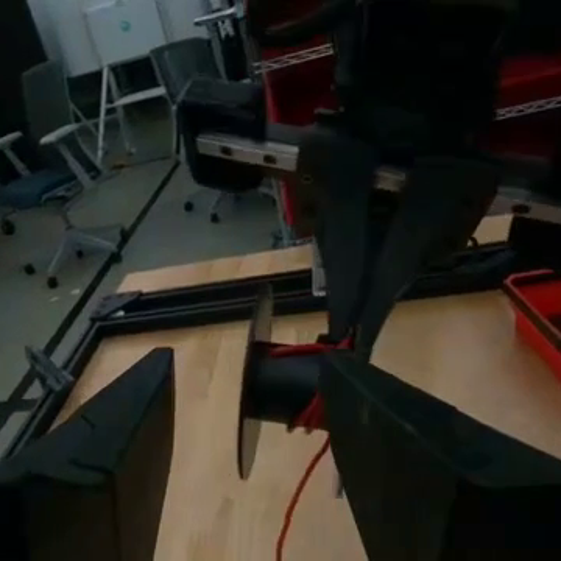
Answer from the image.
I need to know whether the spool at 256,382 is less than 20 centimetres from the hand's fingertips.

yes

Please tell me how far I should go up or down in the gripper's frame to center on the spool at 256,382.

down 3.4 centimetres

